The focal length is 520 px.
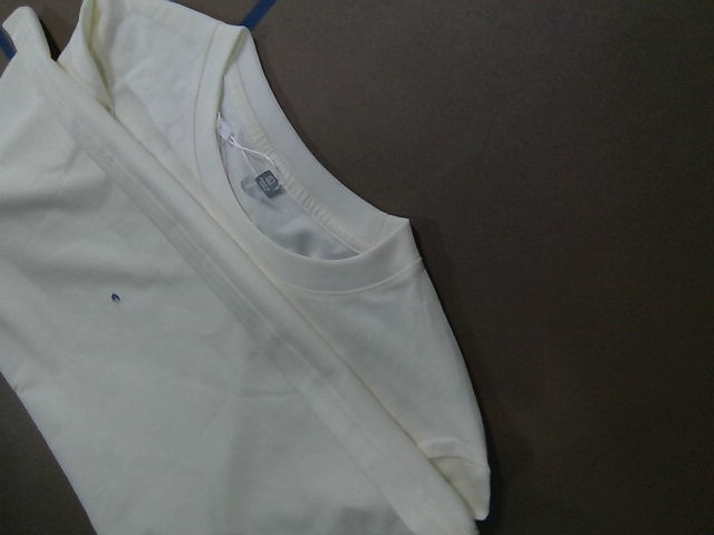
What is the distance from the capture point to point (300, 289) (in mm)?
320

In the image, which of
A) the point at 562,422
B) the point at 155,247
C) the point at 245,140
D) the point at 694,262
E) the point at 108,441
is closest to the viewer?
the point at 694,262

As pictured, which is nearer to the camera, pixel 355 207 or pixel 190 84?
pixel 355 207

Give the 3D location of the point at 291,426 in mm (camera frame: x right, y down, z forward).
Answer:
(-43, 102, 329)

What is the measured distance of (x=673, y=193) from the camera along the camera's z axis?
0.236 m

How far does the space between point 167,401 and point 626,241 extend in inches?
12.38

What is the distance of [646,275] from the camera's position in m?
0.242

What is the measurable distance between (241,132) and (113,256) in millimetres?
146

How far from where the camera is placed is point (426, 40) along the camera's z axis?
0.281 metres

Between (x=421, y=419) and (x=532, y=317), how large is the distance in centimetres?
8.6

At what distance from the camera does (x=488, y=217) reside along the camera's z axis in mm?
272

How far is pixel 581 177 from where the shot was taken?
25.2 centimetres

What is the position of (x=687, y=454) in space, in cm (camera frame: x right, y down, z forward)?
(15.3, 8.8, 23.9)

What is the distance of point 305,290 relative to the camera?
0.318 metres

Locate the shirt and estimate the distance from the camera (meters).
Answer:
(224, 390), 0.350 meters

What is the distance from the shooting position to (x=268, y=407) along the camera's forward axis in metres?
0.335

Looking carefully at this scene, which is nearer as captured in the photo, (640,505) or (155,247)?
(640,505)

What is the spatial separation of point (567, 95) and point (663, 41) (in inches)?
1.78
